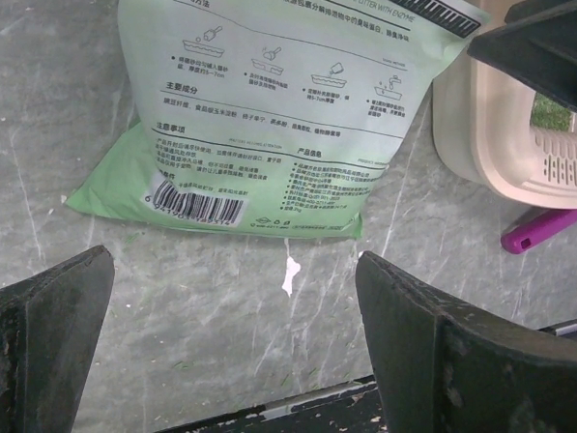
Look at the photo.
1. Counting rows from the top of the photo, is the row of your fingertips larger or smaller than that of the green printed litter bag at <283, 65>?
larger
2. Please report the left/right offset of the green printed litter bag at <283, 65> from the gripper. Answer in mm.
right 26 millimetres
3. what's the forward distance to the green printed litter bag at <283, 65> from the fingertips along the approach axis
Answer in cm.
approx. 15.6 centimetres
